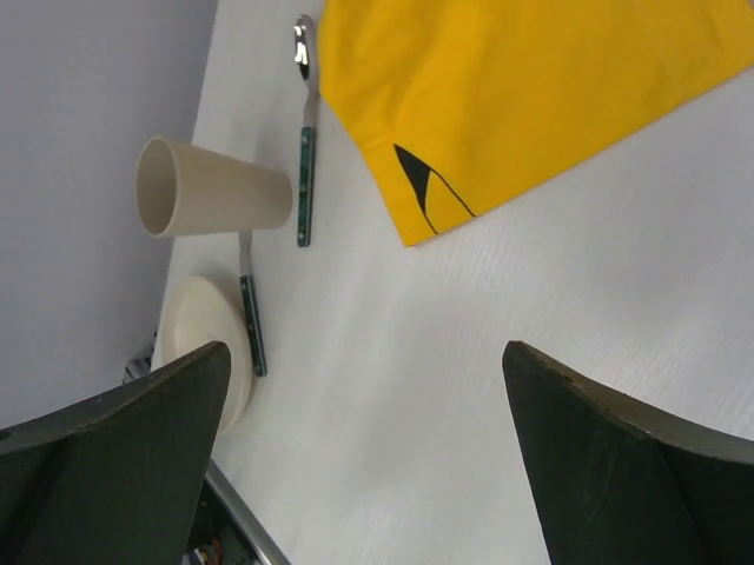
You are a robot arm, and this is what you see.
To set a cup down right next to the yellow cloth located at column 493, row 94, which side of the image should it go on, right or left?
Right
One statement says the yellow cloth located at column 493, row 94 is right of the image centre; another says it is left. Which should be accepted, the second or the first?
The first
